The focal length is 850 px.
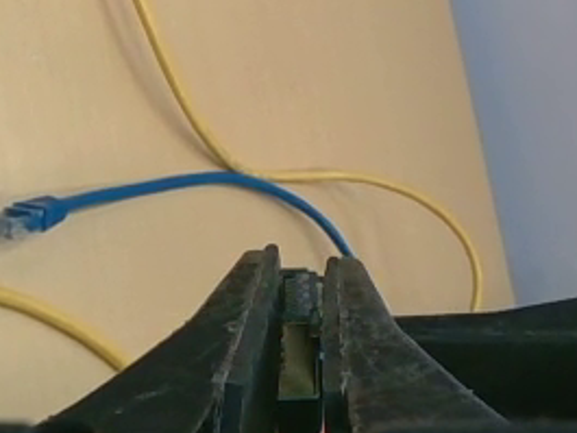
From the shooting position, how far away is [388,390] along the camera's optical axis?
0.283ft

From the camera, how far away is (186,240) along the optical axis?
416 mm

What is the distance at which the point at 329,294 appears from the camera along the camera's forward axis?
12.0 cm

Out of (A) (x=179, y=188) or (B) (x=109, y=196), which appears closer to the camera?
(B) (x=109, y=196)

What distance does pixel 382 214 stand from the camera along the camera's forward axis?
59.2 cm

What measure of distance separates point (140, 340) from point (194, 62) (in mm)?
152

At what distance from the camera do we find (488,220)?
30.22 inches

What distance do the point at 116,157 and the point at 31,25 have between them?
0.222 ft

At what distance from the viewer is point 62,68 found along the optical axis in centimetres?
36.8

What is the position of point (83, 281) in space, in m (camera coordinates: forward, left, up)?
(0.359, 0.084, -0.027)

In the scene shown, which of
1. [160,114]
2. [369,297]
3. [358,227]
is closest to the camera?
[369,297]

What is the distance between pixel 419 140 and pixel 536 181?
0.591 ft

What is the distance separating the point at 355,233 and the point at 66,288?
24.6 cm

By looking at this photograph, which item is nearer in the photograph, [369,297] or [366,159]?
[369,297]

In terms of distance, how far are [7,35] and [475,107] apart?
55.4cm

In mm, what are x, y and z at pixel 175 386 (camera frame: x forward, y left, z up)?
(89, 11, -17)

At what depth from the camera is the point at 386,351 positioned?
0.097m

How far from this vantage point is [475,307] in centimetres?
69.3

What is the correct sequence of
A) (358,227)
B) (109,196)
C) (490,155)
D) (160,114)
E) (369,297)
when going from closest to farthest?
(369,297), (109,196), (160,114), (358,227), (490,155)

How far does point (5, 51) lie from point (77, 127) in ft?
0.144

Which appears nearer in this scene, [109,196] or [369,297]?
[369,297]

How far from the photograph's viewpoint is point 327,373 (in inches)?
3.67

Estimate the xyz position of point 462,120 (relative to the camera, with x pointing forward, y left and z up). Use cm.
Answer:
(76.2, -15.8, 8.7)
